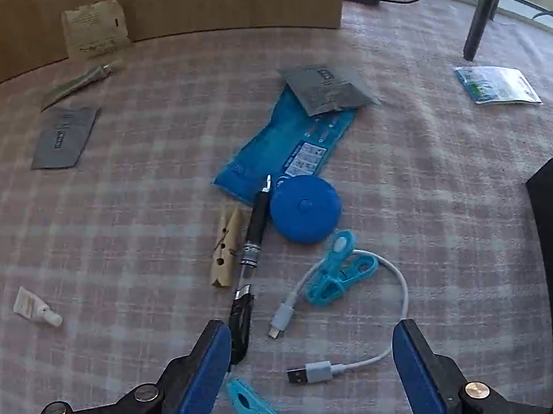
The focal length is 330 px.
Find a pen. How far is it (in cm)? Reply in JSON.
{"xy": [241, 307], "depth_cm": 19.4}
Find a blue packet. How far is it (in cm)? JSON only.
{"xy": [295, 144], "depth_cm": 24.1}
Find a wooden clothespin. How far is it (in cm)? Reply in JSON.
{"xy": [229, 216], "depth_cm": 21.6}
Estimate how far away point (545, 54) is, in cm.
32.8
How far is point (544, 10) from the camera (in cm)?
33.7
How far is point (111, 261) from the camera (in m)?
0.206
